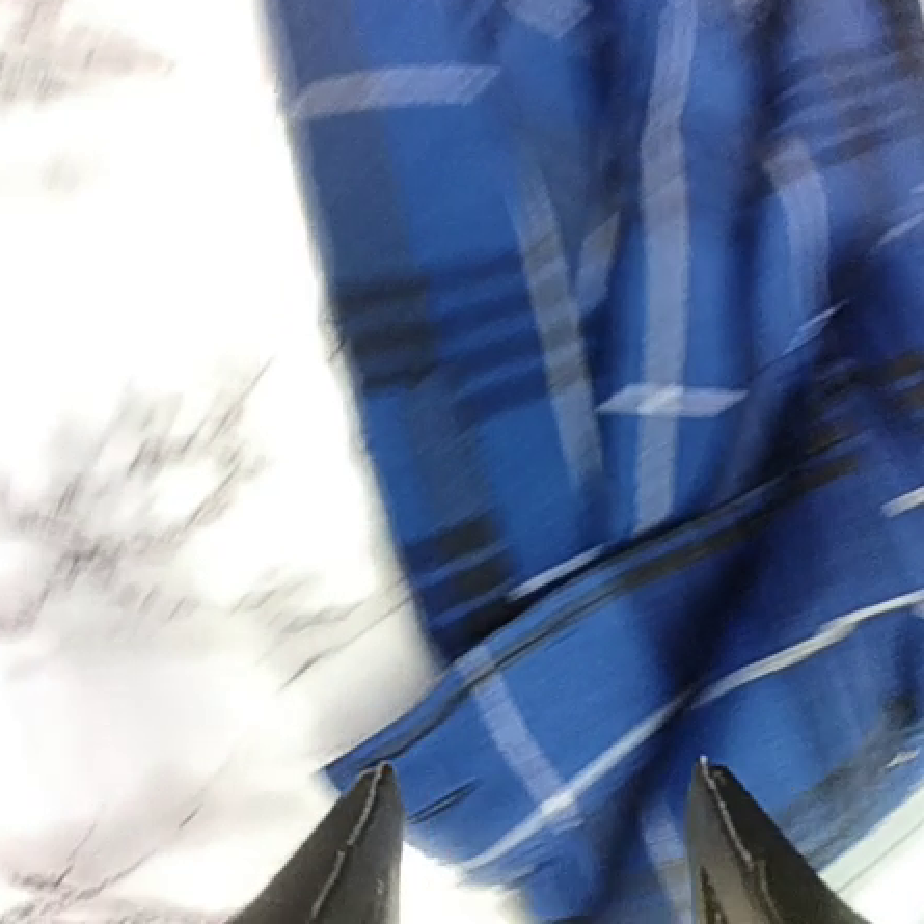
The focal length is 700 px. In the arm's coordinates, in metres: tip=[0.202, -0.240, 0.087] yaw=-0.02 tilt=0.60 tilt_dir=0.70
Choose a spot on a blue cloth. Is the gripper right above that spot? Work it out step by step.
Blue cloth: pixel (702, 378)
Where the gripper would land: (393, 641)
Error right in the picture ≈ 0.079 m
Error up in the picture ≈ 0.063 m
Picture right, in the arm's axes = (cos(yaw), sin(yaw)) = (cos(-0.02), sin(-0.02)) = (1.000, -0.020)
Picture up, in the arm's axes = (-sin(yaw), cos(yaw)) = (0.020, 1.000)
Move = error right × picture right + error up × picture up = 0.079 × (1.000, -0.020) + 0.063 × (0.020, 1.000) = (0.080, 0.061) m
Goal = tip + move = (0.202, -0.240) + (0.080, 0.061) = (0.282, -0.179) m
Length of the move = √(0.080² + 0.061²) = 0.101 m
Lined up (within 0.02 m)? 0.101 ≥ 0.02, so no
